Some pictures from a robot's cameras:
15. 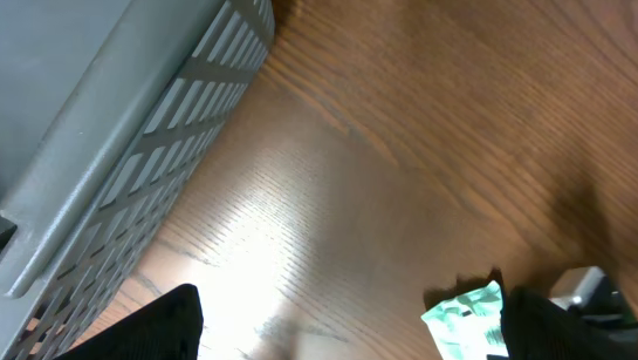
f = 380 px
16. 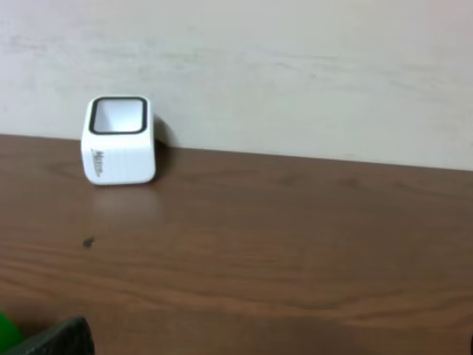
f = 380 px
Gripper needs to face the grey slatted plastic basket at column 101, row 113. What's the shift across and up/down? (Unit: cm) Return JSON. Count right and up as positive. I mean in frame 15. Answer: {"right_cm": -7.1, "up_cm": 3.9}
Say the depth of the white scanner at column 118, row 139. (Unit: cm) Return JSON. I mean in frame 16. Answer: {"estimate_cm": 46.5}
